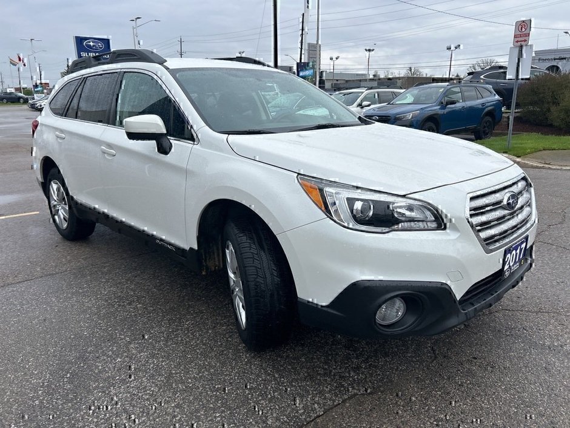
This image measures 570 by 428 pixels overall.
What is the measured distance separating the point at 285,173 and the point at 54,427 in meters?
1.66

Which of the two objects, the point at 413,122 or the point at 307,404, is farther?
the point at 413,122

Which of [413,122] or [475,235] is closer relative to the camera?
[475,235]

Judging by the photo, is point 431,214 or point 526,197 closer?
point 431,214

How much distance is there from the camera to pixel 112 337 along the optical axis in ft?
10.2

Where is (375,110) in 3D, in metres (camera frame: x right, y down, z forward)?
(2.28, -2.61, 11.97)

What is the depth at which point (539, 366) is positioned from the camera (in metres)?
2.69

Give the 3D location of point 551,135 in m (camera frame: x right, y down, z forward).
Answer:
(8.23, -2.43, 14.68)

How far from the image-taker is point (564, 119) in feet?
46.6

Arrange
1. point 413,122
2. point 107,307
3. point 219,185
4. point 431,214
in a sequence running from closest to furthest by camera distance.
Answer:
point 431,214, point 219,185, point 107,307, point 413,122

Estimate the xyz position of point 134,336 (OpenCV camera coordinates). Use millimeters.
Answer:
(-989, 800, 3119)

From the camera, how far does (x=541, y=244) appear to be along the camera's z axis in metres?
4.71

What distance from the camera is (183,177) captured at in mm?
3037

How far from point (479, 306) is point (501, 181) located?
0.71m

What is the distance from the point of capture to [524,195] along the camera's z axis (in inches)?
111

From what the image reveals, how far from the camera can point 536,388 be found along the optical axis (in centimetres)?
249

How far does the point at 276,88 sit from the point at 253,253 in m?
1.71

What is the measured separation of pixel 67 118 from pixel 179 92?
80.4 inches

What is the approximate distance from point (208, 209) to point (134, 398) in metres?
1.12

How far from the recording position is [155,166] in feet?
10.8

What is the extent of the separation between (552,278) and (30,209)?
6423 mm

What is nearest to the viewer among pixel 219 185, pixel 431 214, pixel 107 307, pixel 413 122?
pixel 431 214

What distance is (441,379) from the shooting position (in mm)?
2609
